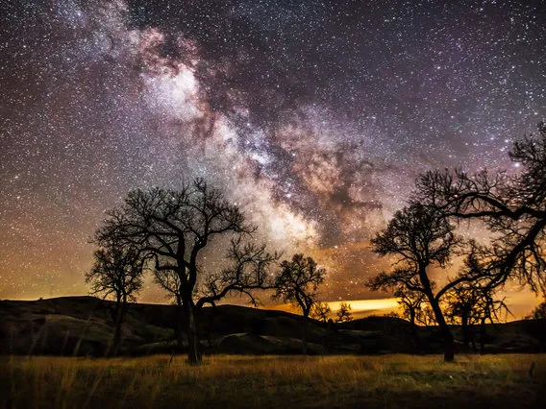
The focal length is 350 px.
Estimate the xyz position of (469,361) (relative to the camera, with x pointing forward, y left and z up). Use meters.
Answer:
(20.28, -11.37, -9.09)

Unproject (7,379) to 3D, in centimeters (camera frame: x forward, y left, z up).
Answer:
(631, 474, -313)

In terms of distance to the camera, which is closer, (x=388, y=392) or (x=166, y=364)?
(x=388, y=392)

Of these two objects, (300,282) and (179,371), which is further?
(300,282)

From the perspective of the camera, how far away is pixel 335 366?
1726 centimetres

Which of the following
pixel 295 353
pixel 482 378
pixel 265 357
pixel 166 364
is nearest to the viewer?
pixel 482 378

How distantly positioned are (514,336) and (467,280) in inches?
2990

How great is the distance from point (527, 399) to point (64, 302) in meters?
71.8

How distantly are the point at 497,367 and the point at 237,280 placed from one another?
1517 cm

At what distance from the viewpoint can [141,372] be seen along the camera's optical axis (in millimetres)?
14049

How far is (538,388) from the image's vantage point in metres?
9.10

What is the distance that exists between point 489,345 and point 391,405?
68.7 m

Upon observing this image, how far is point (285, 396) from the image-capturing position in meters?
9.09

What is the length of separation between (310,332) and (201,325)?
80.5 feet

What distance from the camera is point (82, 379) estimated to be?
11.4 meters

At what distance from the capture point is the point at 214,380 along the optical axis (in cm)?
1227

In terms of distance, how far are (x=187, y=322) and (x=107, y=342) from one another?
969 inches

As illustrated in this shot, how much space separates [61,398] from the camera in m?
7.37

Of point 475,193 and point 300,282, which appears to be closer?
point 475,193

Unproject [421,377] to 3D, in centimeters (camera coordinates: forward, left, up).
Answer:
(1225, -518, -606)

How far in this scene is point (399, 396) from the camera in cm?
867

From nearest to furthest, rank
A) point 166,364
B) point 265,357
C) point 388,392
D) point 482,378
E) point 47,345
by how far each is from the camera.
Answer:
point 388,392 → point 482,378 → point 166,364 → point 265,357 → point 47,345

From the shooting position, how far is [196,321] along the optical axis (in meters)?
21.3
